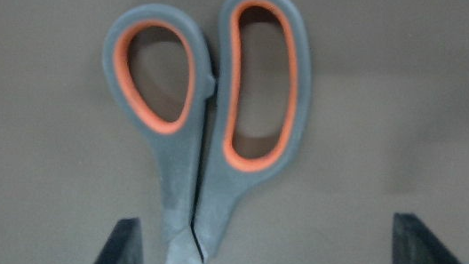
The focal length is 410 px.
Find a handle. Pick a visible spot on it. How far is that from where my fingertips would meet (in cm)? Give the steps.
Where the fingertips would meet: pixel (264, 226), depth: about 16.0 cm
Handle: pixel (230, 174), depth: about 15.9 cm
Forward = object depth - fingertip depth = 15.9 - 16.0 = -0.1 cm
Right of the fingertips: about -1.3 cm
Down from the fingertips: about -2.0 cm
Distance = sqrt(forward^2 + right^2 + down^2) = sqrt((-0.1)^2 + (-1.3)^2 + (-2.0)^2) = 2.4 cm
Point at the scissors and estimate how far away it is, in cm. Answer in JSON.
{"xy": [194, 220], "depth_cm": 16.6}
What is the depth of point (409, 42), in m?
0.16
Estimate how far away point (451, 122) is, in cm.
15.9
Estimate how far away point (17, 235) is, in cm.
17.7
